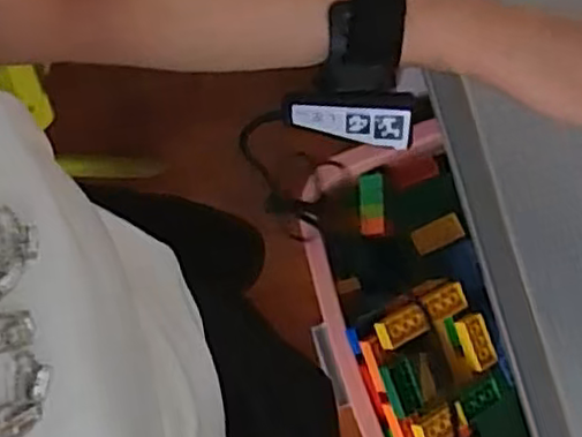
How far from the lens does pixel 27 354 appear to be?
221 mm

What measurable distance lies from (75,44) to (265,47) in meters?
0.089

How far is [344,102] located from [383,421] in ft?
2.014

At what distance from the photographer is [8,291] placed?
0.217 m

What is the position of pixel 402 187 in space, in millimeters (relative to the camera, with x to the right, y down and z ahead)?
(155, -43, 1058)

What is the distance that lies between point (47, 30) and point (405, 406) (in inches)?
26.65

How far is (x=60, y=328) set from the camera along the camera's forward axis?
23.4cm

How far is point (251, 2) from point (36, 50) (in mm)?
101

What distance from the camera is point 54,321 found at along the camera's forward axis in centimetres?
23.2

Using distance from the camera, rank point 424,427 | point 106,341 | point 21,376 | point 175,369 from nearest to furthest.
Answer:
point 21,376 < point 106,341 < point 175,369 < point 424,427

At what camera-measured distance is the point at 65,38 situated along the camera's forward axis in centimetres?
35.0

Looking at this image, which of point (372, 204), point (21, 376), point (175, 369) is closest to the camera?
point (21, 376)

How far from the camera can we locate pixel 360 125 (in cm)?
40.0

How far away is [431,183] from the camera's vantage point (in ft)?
3.437

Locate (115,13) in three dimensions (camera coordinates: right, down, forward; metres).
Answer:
(-0.078, -0.092, 0.344)

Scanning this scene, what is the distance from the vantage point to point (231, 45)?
0.365 meters

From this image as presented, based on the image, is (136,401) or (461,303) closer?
(136,401)

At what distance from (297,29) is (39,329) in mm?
198

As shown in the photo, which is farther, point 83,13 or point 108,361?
point 83,13

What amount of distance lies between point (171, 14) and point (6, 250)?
16.7 cm

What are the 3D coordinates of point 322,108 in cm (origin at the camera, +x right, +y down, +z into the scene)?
(1.6, -5.7, 39.9)

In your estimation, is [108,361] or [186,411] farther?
[186,411]

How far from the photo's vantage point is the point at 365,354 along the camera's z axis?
903 mm
